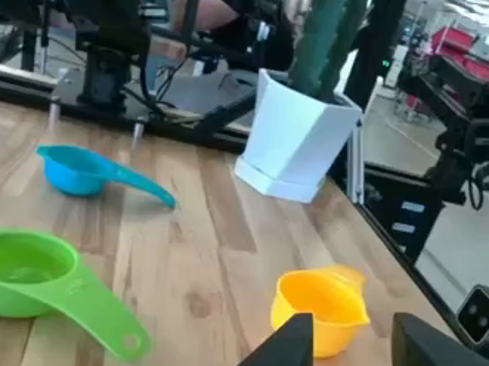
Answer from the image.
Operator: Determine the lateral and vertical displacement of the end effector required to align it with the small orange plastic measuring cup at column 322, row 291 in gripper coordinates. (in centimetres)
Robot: 0.5 centimetres to the left and 11.1 centimetres down.
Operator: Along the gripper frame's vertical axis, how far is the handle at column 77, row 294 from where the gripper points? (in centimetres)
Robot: 7.1 centimetres down.
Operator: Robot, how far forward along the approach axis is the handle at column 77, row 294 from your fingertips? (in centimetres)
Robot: Roughly 17.6 centimetres.
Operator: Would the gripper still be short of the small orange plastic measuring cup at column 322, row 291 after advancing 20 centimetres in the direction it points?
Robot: Yes.
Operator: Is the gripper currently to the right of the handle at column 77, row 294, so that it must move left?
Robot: Yes.
